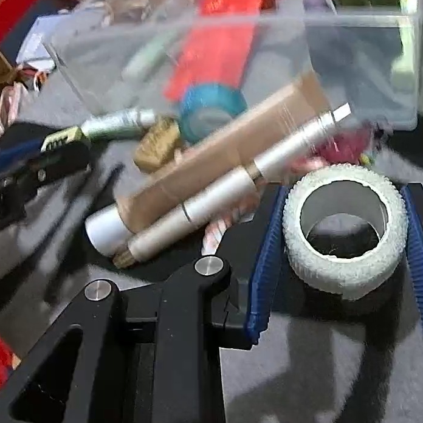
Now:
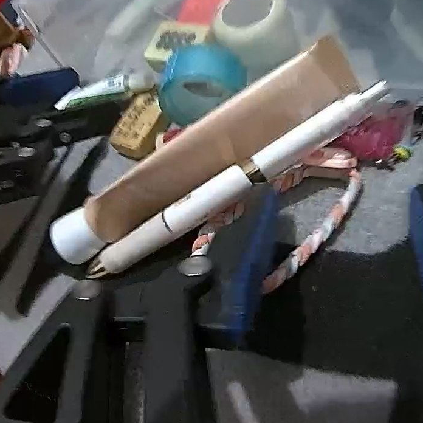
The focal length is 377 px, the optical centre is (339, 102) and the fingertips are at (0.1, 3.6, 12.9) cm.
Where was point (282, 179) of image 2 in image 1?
[276, 180]
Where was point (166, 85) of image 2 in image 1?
[184, 112]
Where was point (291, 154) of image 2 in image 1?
[283, 159]
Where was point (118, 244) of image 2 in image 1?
[145, 235]
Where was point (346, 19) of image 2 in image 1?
[322, 61]
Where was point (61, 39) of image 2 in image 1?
[78, 77]
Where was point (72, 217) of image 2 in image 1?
[104, 214]
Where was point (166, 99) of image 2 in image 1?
[184, 123]
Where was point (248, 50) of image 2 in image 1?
[246, 86]
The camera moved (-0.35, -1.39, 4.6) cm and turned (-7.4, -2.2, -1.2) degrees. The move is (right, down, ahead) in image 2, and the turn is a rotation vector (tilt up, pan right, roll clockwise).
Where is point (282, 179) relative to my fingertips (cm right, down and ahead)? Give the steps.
In image 1: (276, 180)
Lens distortion: small
Without the rotation = (276, 180) rotated by (7.4, 2.2, 1.2) degrees = (291, 129)
Parallax in y = 129 - 179 = -50 px
Pixels from centre = 129 - 102 = 27 px
Depth = (focal length · move down - pixels from centre · move ahead) / parallax = (377 · (-1.39) - 27 · 4.6) / (-50) = (-524.03 - 124.2) / (-50) = -648.23 / (-50) = 13.0 cm
Right of the camera = (x - centre x) · depth / focal length = (282 - 339) · 13.0 / 377 = -2.0 cm
Down from the camera = (y - centre y) · depth / focal length = (179 - 102) · 13.0 / 377 = 2.7 cm
Offset = (right, down, depth) - fingertips = (-2.0, 2.7, 13.0) - (0.1, 3.6, 12.9) = (-2.1, -0.9, 0.1) cm
Between the fingers? maybe
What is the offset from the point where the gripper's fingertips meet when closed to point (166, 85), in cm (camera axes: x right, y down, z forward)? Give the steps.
In image 1: (184, 112)
Lens distortion: large, but it has little effect on this depth
Without the rotation = (184, 112) rotated by (7.4, 2.2, 1.2) degrees = (200, 60)
Parallax in x = 200 - 166 = 34 px
Pixels from centre = 200 - 339 = -139 px
Depth = (focal length · move right - pixels from centre · move ahead) / parallax = (377 · (-0.35) - (-139) · 4.6) / 34 = (-131.95 - (-639.4)) / 34 = 507.45 / 34 = 14.9 cm
Right of the camera ≈ -7.4 cm
Down from the camera ≈ -0.7 cm
Offset = (right, down, depth) - fingertips = (-7.4, -0.7, 14.9) - (0.1, 3.6, 12.9) = (-7.5, -4.3, 2.0) cm
Between the fingers? no
